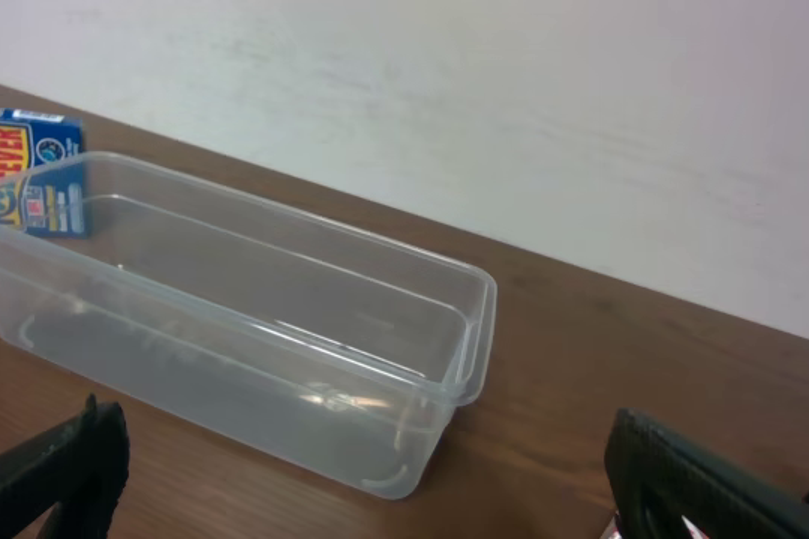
Query: Along the approach vector, what's the offset from the TCP to the container located at (225, 274)? Use a full sentence.
Result: The remaining forward travel before the fingers are even with the container located at (225, 274) is 10.8 in.
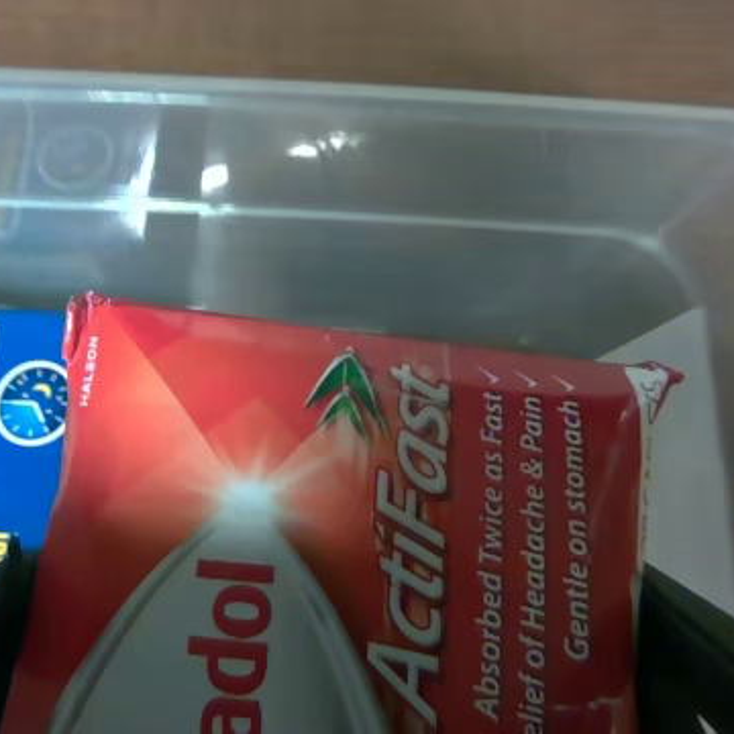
Query: Along the approach vector, what's the offset from the TCP to the container located at (529, 223)? Use a full sentence.
Result: The remaining forward travel before the fingers are even with the container located at (529, 223) is 2.4 in.
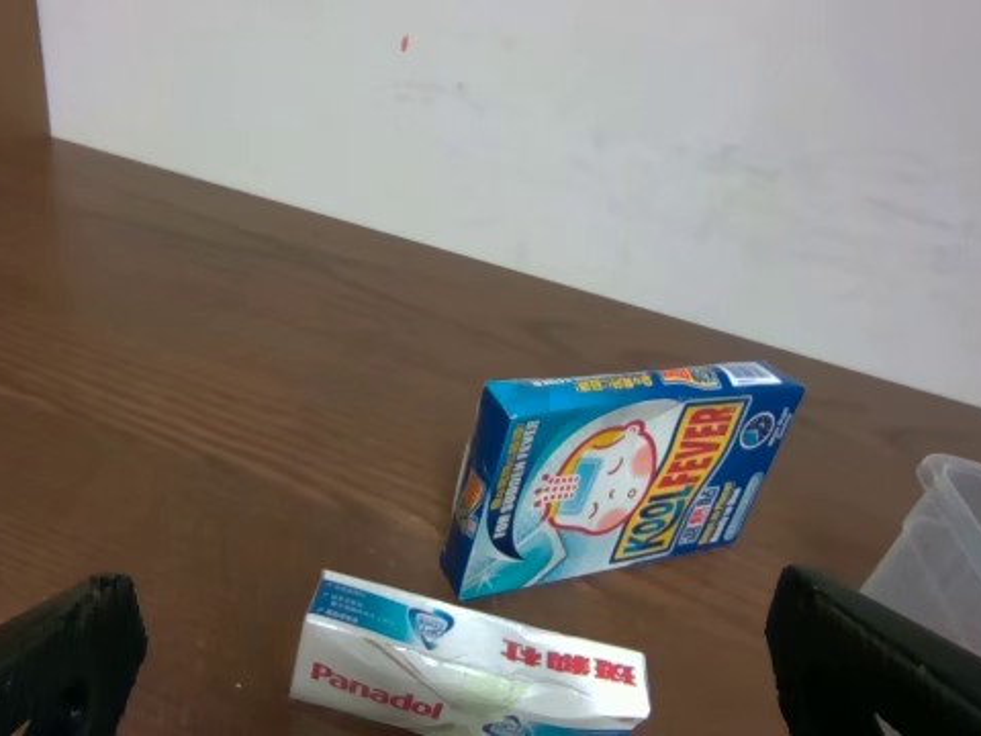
Query: Along the approach vector, what's the offset from the TCP to the blue box located at (620, 461)? Use a full sentence.
Result: The remaining forward travel before the fingers are even with the blue box located at (620, 461) is 6.9 in.
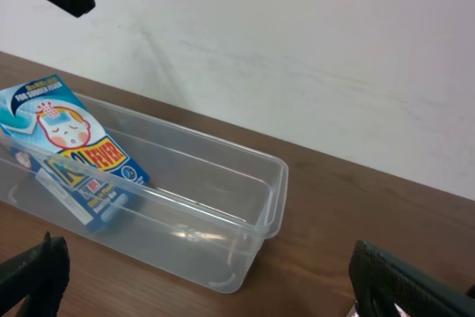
Query: Along the approach vector, what's the offset from the TCP to the blue Kool Fever box located at (33, 111)? Use a full sentence.
Result: The remaining forward travel before the fingers are even with the blue Kool Fever box located at (33, 111) is 8.7 in.
